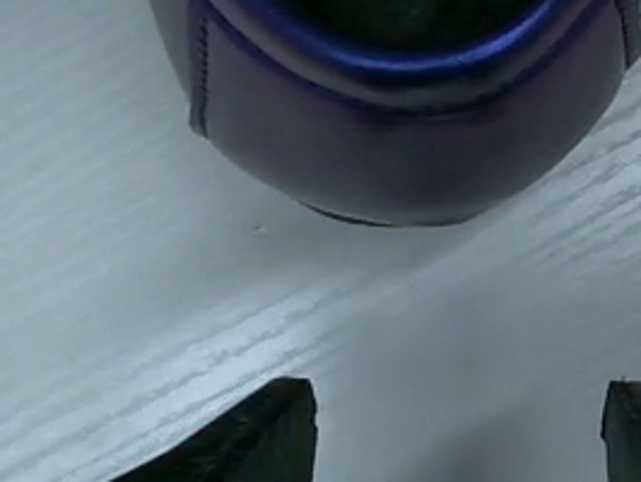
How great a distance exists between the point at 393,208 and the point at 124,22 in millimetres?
101

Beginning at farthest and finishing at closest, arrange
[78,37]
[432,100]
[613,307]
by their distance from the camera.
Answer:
1. [78,37]
2. [613,307]
3. [432,100]

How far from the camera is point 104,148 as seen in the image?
209 millimetres

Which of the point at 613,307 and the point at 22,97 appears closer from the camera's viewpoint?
the point at 613,307

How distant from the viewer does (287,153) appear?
5.02 inches

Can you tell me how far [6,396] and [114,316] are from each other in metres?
0.028

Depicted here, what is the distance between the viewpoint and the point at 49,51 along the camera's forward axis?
0.212 m

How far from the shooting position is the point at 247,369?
0.663 ft

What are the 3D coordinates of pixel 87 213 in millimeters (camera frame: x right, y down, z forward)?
(-47, -5, 209)

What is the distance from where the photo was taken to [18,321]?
0.688 ft

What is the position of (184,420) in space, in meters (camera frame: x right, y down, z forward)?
(-0.028, 0.038, 0.204)

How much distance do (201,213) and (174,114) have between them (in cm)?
2.1

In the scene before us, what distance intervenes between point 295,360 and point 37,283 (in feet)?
0.184

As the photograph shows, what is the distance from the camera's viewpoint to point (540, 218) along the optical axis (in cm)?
19.5

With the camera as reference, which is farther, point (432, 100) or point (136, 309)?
point (136, 309)

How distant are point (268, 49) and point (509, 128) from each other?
3.0 cm

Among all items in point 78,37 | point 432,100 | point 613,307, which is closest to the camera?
point 432,100

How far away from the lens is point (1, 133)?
21.3 cm

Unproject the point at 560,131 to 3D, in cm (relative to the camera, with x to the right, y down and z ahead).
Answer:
(3.2, -1.5, 12.4)

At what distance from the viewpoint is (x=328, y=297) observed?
0.200 meters

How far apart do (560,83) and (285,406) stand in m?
0.059

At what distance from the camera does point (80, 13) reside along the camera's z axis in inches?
8.34
